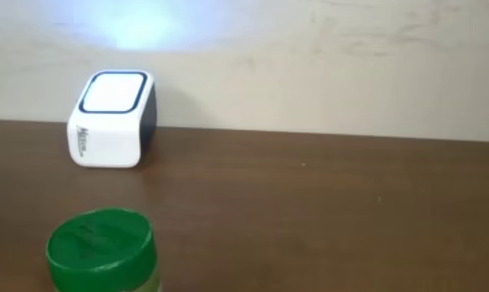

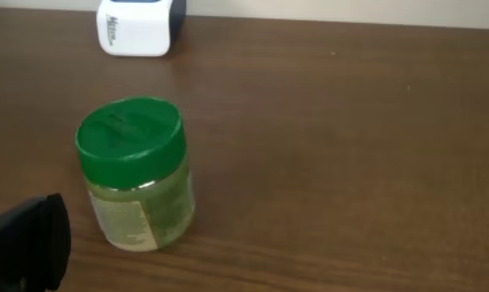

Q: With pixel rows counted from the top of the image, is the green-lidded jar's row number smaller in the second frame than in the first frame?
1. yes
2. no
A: 1
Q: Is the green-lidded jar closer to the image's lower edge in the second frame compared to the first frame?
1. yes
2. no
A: 2
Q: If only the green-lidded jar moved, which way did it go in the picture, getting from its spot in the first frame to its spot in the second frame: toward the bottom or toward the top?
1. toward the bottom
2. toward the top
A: 2
